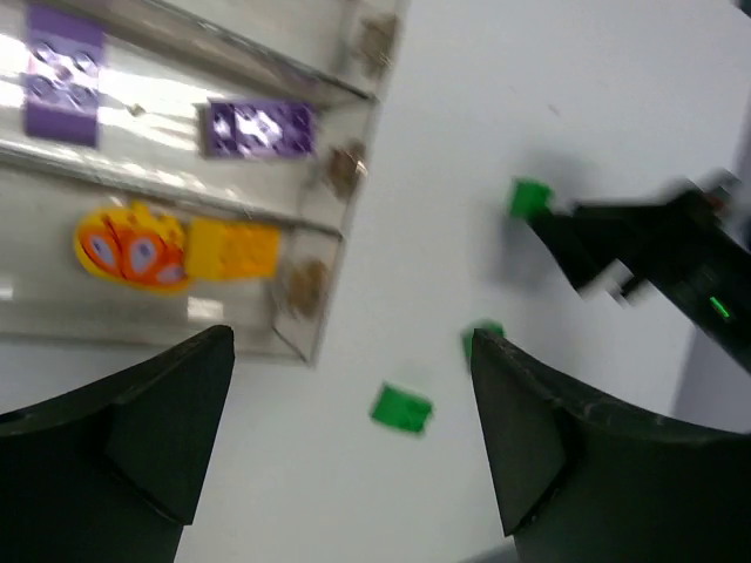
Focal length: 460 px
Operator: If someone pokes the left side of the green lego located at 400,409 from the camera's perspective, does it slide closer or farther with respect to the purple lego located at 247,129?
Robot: Farther
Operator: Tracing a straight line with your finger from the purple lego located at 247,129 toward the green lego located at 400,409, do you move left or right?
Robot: Right
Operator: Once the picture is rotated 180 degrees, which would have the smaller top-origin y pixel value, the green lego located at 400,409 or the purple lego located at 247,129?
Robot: The green lego
